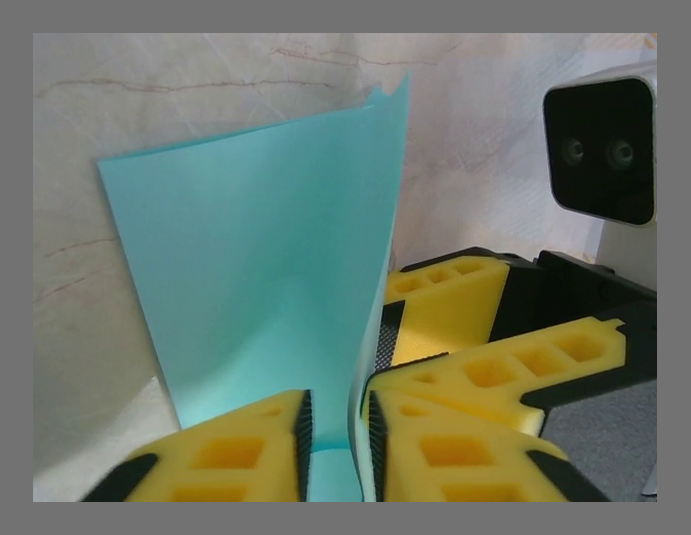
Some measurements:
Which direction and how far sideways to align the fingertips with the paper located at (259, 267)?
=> 0.021 meters left.
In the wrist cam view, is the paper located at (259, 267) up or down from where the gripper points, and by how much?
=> 0.024 meters up.
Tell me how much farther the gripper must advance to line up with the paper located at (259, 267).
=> 0.025 meters.
